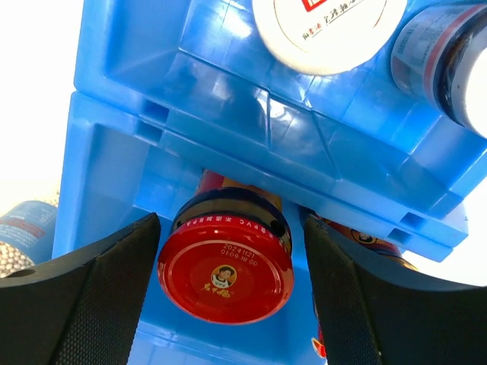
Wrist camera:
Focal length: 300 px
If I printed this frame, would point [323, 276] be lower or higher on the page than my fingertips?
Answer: lower
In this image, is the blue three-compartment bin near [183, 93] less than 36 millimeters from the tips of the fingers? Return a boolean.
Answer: false
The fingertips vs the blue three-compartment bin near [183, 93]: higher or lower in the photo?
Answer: lower
